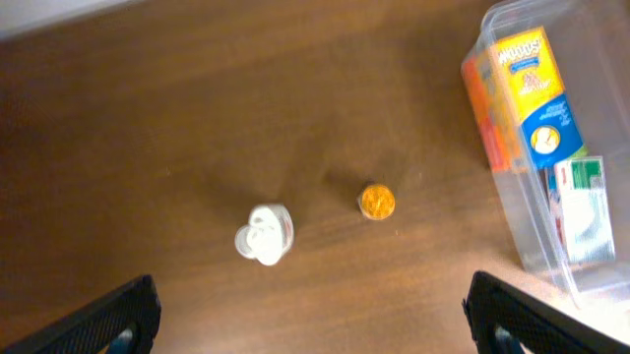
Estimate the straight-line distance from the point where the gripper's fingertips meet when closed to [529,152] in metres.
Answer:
0.32

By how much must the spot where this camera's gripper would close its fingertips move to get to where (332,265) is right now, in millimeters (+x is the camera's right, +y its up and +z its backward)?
(23, -82, -327)

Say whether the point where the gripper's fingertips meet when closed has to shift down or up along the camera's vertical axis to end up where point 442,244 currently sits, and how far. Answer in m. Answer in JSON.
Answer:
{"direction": "down", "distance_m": 0.053}

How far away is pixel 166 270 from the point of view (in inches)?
17.38

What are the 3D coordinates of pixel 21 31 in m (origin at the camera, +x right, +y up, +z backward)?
(-0.457, 0.226, -0.492)

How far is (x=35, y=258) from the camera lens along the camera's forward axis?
0.46m

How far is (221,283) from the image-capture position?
433 millimetres

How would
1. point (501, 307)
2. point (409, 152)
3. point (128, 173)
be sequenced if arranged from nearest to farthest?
1. point (501, 307)
2. point (409, 152)
3. point (128, 173)

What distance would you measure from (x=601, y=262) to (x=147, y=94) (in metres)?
0.63

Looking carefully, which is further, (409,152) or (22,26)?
(22,26)

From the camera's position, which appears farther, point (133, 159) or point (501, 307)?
point (133, 159)

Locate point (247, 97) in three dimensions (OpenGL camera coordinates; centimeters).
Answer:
(-9.7, 11.4, -45.5)

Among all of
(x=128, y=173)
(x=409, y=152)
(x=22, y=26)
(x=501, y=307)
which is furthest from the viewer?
(x=22, y=26)

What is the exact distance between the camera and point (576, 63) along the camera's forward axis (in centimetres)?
41.3

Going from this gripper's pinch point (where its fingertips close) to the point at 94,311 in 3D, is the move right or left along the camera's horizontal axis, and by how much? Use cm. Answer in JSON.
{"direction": "left", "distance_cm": 4.9}

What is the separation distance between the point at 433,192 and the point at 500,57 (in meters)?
0.17

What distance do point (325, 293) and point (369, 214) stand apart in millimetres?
128

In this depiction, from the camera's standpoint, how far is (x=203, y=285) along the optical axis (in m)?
0.43

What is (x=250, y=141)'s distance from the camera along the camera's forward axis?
44.9 cm

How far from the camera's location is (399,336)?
1.342ft

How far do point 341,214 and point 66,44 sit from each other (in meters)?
0.49

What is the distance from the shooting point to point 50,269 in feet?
1.51

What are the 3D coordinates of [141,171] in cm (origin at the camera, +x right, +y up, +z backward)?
(-25.2, 0.9, -46.0)

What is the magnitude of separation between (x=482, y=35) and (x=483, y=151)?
5.75 inches

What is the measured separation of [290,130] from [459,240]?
0.27 metres

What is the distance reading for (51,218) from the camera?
0.47 m

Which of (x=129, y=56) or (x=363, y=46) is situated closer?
(x=363, y=46)
